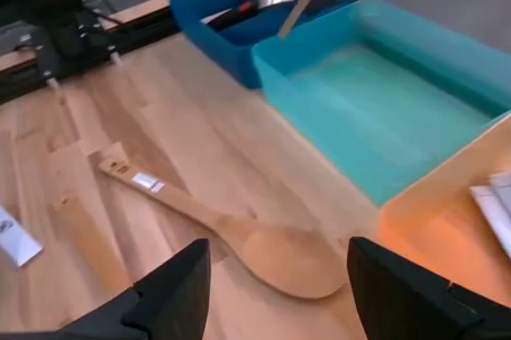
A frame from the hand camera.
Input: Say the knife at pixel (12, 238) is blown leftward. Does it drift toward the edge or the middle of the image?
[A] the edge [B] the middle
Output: [A] the edge
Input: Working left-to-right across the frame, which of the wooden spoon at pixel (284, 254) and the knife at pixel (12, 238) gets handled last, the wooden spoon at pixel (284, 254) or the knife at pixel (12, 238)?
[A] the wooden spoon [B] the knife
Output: [A] the wooden spoon
